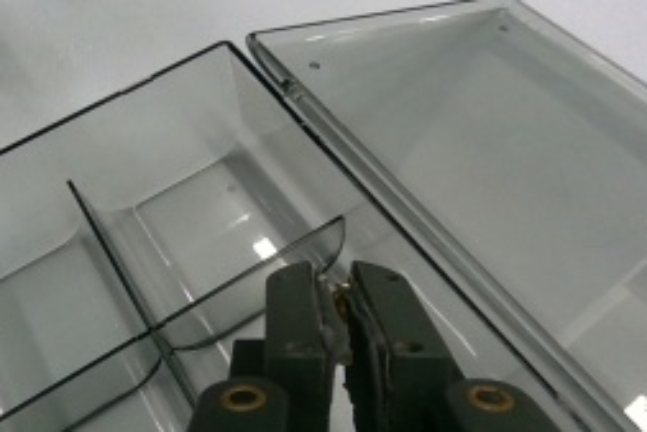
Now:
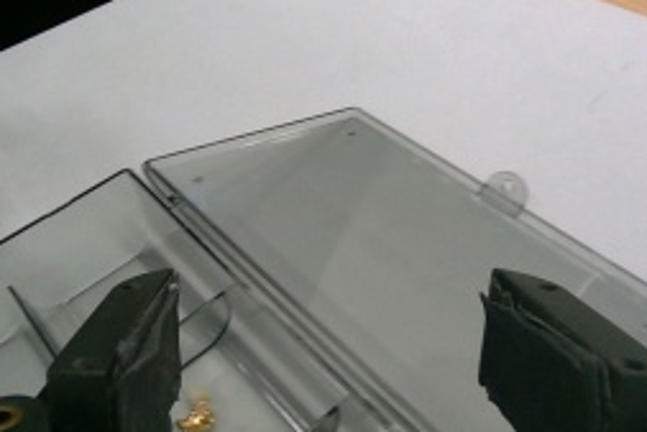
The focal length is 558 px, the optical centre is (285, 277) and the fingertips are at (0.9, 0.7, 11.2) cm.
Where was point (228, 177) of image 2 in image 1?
[351, 66]
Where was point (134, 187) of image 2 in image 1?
[233, 67]
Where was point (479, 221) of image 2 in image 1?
out of view
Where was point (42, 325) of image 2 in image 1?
[104, 232]
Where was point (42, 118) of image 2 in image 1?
out of view
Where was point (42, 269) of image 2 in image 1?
[108, 162]
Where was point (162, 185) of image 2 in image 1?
[273, 67]
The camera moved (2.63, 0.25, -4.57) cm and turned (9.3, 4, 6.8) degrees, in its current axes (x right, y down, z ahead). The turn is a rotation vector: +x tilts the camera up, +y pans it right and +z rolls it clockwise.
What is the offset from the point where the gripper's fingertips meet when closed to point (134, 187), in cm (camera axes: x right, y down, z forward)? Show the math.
Same point in image 1: (233, 67)
Lens distortion: small
Corrected for the turn = (233, 67) rotated by (-9.3, -4, -6.8) degrees = (178, 173)
Shift in x = 178 - 134 = 44 px
Pixels from centre = 178 - 285 = -107 px
Depth = (focal length × move right - pixels from centre × move ahead) / shift = (558 × 2.63 - (-107) × (-4.57)) / 44 = (1467.54 - 488.99) / 44 = 978.55 / 44 = 22.2 cm
Right of the camera = (x - centre x) × depth / focal length = (134 - 285) × 22.2 / 558 = -6.0 cm
Down from the camera = (y - centre y) × depth / focal length = (187 - 277) × 22.2 / 558 = -3.6 cm
From the fingertips = (right, down, depth) - fingertips = (-6.0, -3.6, 22.2) - (0.9, 0.7, 11.2) = (-6.9, -4.3, 11.0) cm
Between the fingers? no
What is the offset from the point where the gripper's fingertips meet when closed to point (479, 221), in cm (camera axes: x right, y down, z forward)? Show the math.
Same point in image 1: out of view, so can't triangulate
Depth by eye ≈ 24.1 cm
Right of the camera = (x - centre x) × depth / focal length = (479 - 285) × 24.1 / 558 = 8.4 cm
Down from the camera = (y - centre y) × depth / focal length = (221 - 277) × 24.1 / 558 = -2.4 cm
From the fingertips = (right, down, depth) - fingertips = (8.4, -2.4, 24.1) - (0.9, 0.7, 11.2) = (7.5, -3.1, 12.9) cm
Between the fingers? no
